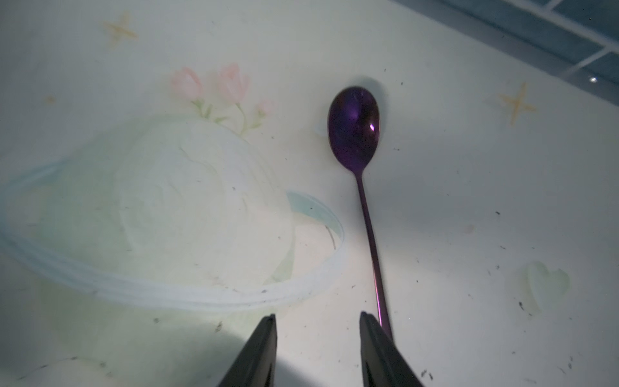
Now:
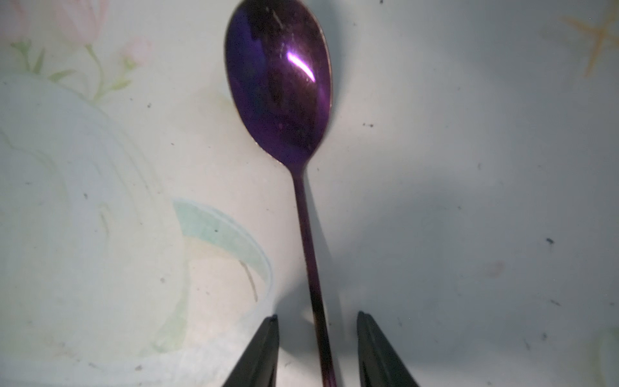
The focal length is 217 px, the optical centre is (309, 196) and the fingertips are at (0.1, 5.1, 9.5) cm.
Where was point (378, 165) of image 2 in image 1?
[402, 170]
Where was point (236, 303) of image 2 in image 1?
[323, 251]
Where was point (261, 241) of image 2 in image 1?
[337, 214]
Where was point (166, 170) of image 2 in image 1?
[282, 173]
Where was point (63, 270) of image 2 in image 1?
[218, 232]
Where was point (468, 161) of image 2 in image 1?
[451, 168]
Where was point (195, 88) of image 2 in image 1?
[299, 128]
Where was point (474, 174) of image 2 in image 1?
[454, 176]
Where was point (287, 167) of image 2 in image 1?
[353, 172]
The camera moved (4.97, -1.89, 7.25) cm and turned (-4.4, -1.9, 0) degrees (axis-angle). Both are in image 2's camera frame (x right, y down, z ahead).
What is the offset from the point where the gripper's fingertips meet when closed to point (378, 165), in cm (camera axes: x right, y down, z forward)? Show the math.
Match in image 1: (402, 170)
Lens distortion: small
Corrected for the turn = (402, 170) rotated by (4.4, 1.9, 0) degrees = (412, 152)
Parallax in x = 412 − 378 = 34 px
Pixels from centre = 412 − 309 = 103 px
Depth = (focal length × move right − pixels from centre × move ahead) ÷ parallax = (217 × 4.97 − 103 × 7.25) ÷ 34 = (1078.49 − 746.75) ÷ 34 = 331.74 ÷ 34 = 9.8 cm
Right of the camera = (x − centre x) × depth ÷ focal length = (378 − 309) × 9.8 ÷ 217 = 3.1 cm
Down from the camera = (y − centre y) × depth ÷ focal length = (165 − 196) × 9.8 ÷ 217 = -1.4 cm
From the fingertips = (right, down, depth) − fingertips = (3.1, -1.4, 9.8) − (0.1, 5.1, 9.5) = (3.0, -6.5, 0.3) cm
If I closed now, would that point be between the fingertips? no
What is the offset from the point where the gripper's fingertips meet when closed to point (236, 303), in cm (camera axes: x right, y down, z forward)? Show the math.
Match in image 1: (323, 251)
Lens distortion: small
Corrected for the turn = (323, 251) rotated by (4.4, 1.9, 0) degrees = (330, 234)
Parallax in x = 330 − 236 = 94 px
Pixels from centre = 330 − 309 = 21 px
Depth = (focal length × move right − pixels from centre × move ahead) ÷ parallax = (217 × 4.97 − 21 × 7.25) ÷ 94 = (1078.49 − 152.25) ÷ 94 = 926.24 ÷ 94 = 9.9 cm
Right of the camera ≈ -3.3 cm
Down from the camera ≈ 4.5 cm
From the fingertips = (right, down, depth) − fingertips = (-3.3, 4.5, 9.9) − (0.1, 5.1, 9.5) = (-3.4, -0.6, 0.4) cm
If I closed now, would that point be between the fingertips? maybe
